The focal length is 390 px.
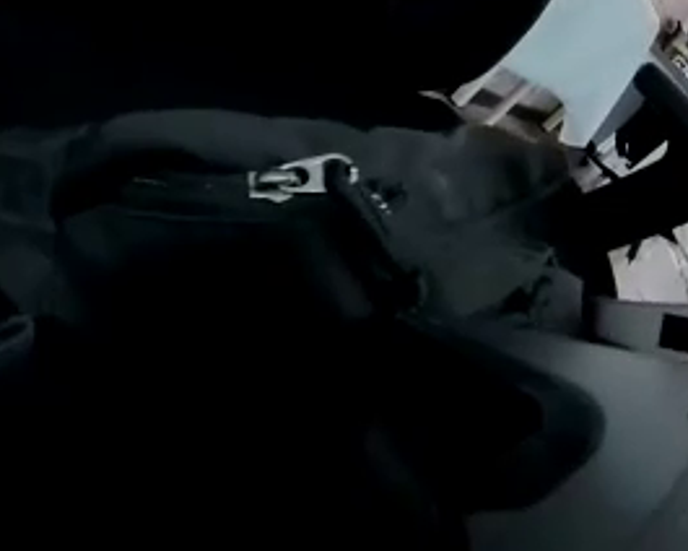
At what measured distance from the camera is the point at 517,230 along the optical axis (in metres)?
0.274

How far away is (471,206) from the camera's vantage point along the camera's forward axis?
256mm

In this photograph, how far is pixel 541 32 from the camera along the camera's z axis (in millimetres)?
545

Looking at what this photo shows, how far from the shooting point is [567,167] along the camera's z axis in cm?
30.8

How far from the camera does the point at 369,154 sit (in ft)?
0.683

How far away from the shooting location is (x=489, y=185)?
0.890 ft

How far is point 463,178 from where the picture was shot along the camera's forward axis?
0.259 m

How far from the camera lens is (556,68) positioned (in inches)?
26.09

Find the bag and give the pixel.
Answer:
(242,227)
